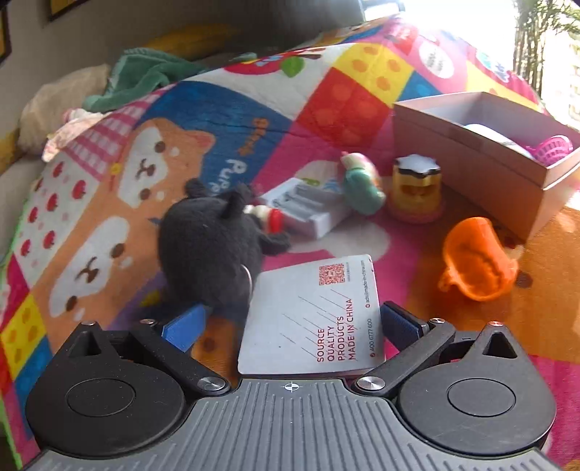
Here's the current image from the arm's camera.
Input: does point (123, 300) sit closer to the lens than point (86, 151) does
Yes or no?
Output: Yes.
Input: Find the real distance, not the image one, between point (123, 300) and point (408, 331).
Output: Looks like 23.2 cm.
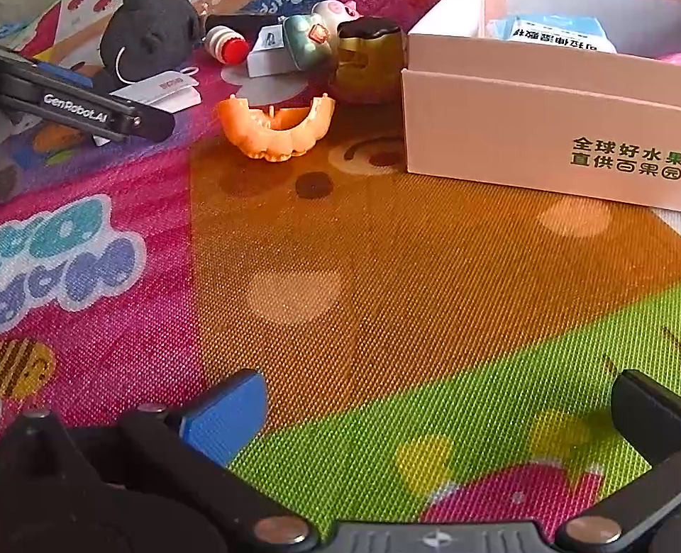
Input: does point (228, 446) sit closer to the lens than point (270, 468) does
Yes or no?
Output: Yes.
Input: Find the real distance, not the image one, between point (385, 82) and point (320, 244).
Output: Looks like 13.7 cm.
